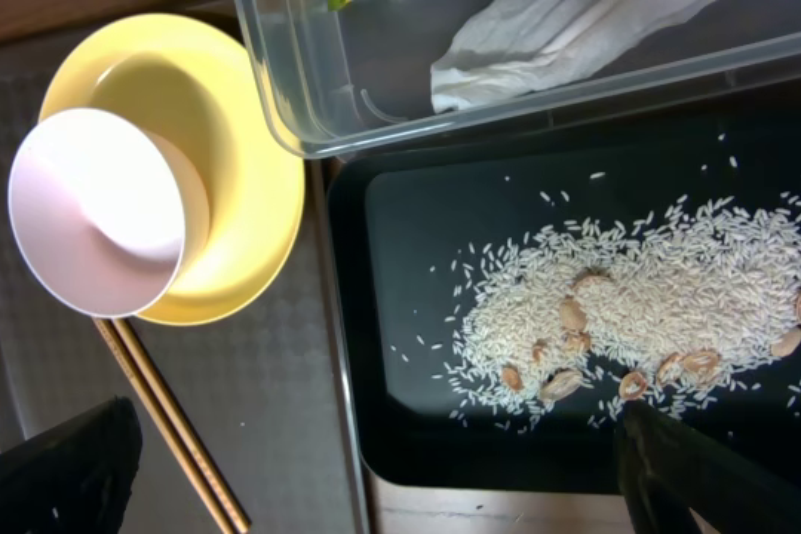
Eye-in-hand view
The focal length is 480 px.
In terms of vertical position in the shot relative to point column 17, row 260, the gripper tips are further down.
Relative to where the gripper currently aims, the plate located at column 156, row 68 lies 0.136 m to the left and 0.059 m up.
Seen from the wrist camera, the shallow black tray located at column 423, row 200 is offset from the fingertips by 0.029 m to the right.
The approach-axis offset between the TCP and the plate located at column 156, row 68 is 0.250 m.
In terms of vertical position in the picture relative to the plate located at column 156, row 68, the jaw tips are further down.
